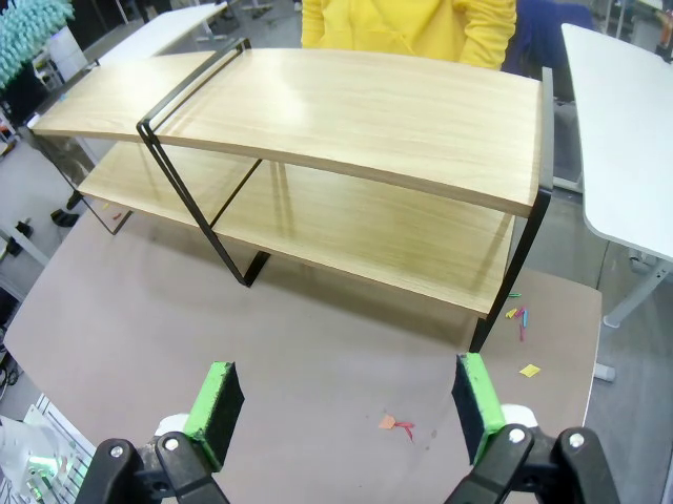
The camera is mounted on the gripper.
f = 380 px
Q: How far into the scene is the spot at pixel x=249, y=326, counting from the camera in cm? Answer in JSON.
A: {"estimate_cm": 62.2}
Q: What's the range from the camera to the spot at pixel x=201, y=138 in cm? Answer in JSON.
A: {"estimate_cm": 35.8}
Q: Give me the range from the camera to the shelves at pixel x=347, y=116. I need it in cm. Answer in JSON.
A: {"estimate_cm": 34.0}
Q: I wonder if the spot at pixel x=90, y=53 is further away from the camera than the spot at pixel x=614, y=376. Answer in JSON.
A: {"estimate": true}
Q: Which would the camera see as farther away: the spot at pixel x=212, y=34 or the spot at pixel x=517, y=361? Answer in JSON.
A: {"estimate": "spot at pixel x=212, y=34"}
Q: Estimate how far from the lens the spot at pixel x=161, y=389 is. I need it in cm. Answer in JSON.
A: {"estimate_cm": 57.8}
Q: What is the direct line distance between the shelves at pixel x=347, y=116 and the spot at pixel x=90, y=53 in cm? Answer in JSON.
A: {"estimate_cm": 598.7}
Q: Between the spot at pixel x=249, y=326 and the spot at pixel x=614, y=376, what's the distance in cm? Answer in JSON.
A: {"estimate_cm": 127.2}
